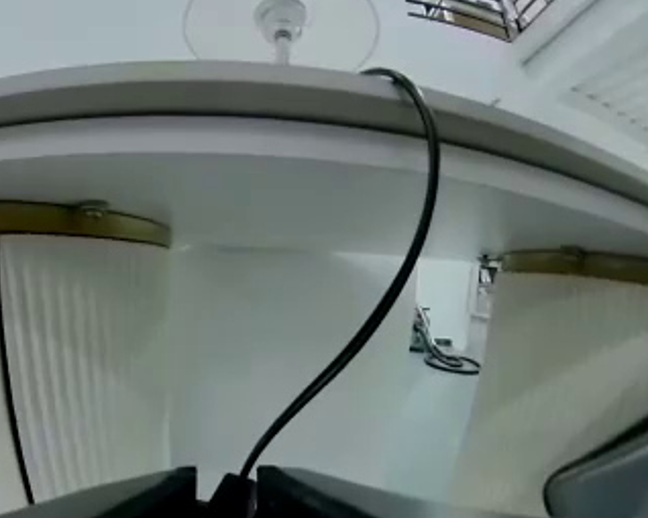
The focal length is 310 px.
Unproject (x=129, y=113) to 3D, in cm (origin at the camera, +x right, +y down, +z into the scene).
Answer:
(-7.2, -6.2, 10.3)

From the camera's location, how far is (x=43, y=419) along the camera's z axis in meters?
0.142

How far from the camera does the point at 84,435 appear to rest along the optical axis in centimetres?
17.1

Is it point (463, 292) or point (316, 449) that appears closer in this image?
point (316, 449)

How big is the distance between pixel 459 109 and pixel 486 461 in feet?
1.285

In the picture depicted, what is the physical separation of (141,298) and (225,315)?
0.387m

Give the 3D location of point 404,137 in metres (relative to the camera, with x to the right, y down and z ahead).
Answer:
(0.035, -0.051, 0.134)

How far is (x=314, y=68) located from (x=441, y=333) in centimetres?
401.7

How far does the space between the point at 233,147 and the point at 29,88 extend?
0.263 feet

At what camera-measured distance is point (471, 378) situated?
282.9cm

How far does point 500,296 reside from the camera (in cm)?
38.9

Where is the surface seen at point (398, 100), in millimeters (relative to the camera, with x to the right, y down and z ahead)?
(29, -58, 115)

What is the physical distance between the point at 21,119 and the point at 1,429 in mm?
208

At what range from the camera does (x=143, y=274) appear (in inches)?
10.00

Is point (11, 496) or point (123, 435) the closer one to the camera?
point (11, 496)

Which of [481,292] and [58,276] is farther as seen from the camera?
[481,292]

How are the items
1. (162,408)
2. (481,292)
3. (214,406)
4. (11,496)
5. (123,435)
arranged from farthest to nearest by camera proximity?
(481,292) > (214,406) > (162,408) > (123,435) > (11,496)

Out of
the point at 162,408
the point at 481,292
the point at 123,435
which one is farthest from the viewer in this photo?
the point at 481,292

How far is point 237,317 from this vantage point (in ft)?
2.063

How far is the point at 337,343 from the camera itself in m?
0.658

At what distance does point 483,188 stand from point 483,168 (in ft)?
0.034

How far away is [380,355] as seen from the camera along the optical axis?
0.670 metres

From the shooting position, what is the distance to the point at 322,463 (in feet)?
2.120
